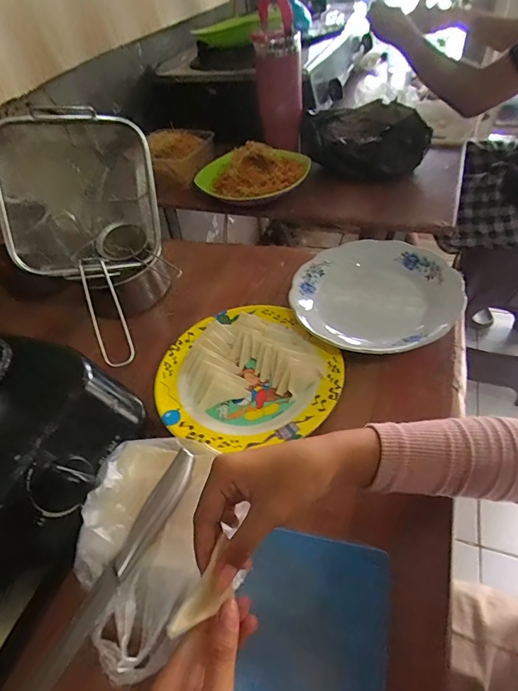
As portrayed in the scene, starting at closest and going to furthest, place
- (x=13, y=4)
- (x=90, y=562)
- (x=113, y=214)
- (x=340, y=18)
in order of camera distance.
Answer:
(x=90, y=562)
(x=13, y=4)
(x=113, y=214)
(x=340, y=18)

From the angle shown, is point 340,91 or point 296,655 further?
point 340,91

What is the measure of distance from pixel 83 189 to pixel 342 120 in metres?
0.59

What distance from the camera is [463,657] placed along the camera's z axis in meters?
0.35

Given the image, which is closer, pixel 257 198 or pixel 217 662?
pixel 217 662

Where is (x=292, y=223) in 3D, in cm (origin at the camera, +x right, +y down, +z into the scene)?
(6.7, -24.4, 82.0)

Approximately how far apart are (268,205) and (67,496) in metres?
0.61

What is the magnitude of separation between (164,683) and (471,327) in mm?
1656

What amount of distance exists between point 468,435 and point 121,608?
30.0 cm

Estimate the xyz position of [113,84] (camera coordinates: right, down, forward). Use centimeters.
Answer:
(-35.4, -63.4, 99.6)

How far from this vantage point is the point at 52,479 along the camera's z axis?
35.5cm

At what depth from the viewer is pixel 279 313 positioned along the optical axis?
0.55m

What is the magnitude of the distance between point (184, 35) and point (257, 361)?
3.194 feet

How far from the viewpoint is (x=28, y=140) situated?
32.35 inches

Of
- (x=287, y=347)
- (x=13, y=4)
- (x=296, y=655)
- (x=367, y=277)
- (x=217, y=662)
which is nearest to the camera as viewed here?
(x=217, y=662)

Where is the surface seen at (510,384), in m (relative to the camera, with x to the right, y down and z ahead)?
(0.794, 0.124, 1.294)

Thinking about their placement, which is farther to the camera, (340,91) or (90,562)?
(340,91)

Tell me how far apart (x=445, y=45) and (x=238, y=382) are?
1.34m

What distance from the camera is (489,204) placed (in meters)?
1.03

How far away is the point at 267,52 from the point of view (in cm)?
78.2

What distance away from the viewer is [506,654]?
0.35 m

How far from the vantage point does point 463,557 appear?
104.9cm

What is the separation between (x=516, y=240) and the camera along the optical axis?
3.369 ft
